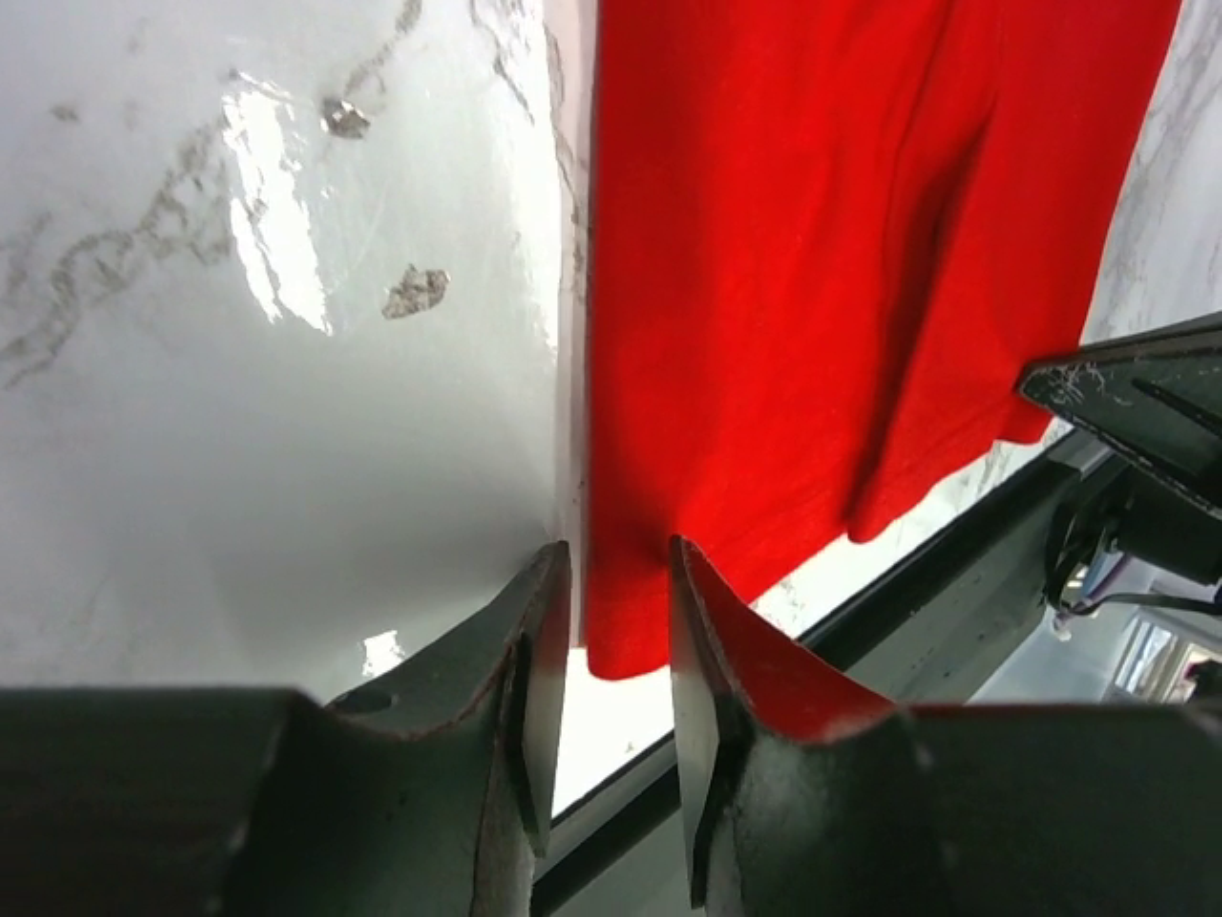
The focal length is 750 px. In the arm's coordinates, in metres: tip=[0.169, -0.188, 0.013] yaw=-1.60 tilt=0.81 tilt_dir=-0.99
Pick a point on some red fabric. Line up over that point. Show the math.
Red fabric: pixel (854, 195)
Spot straight below the gripper: (594, 542)
Error right in the picture ≈ 0.080 m
Error up in the picture ≈ 0.061 m
Picture right, in the arm's axes = (cos(yaw), sin(yaw)) = (cos(-1.60), sin(-1.60)) = (-0.029, -1.000)
Picture up, in the arm's axes = (-sin(yaw), cos(yaw)) = (1.000, -0.029)
Move = error right · picture right + error up · picture up = 0.080 · (-0.029, -1.000) + 0.061 · (1.000, -0.029) = (0.059, -0.082) m
Target = tip + move = (0.169, -0.188) + (0.059, -0.082) = (0.228, -0.270) m
Distance to move = √(0.059² + (-0.082)²) = 0.101 m
Already lined up (within 0.02 m)? 0.101 ≥ 0.02, so no
